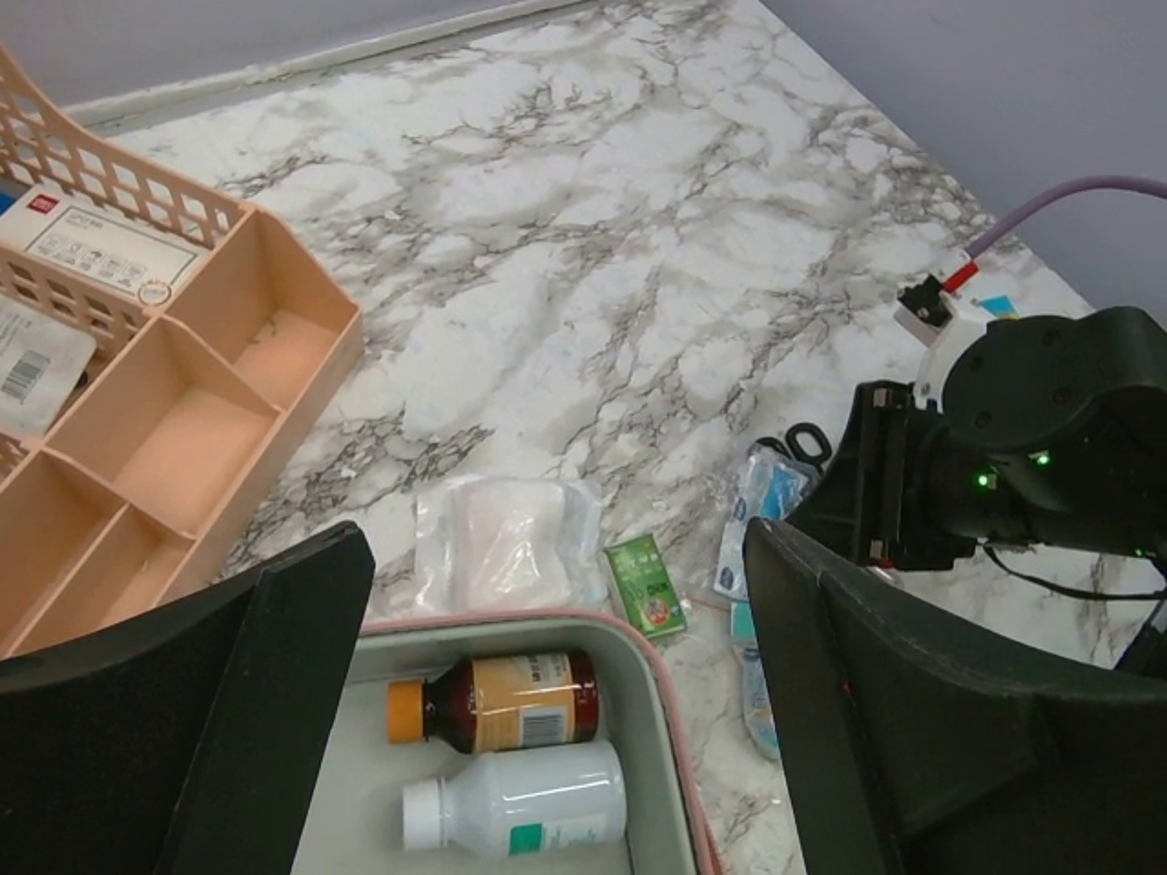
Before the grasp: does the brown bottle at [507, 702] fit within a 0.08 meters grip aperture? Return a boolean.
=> true
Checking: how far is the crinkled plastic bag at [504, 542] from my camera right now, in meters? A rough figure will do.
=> It's roughly 0.39 meters from the lens.
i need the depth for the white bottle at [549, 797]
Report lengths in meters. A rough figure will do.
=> That's 0.32 meters.
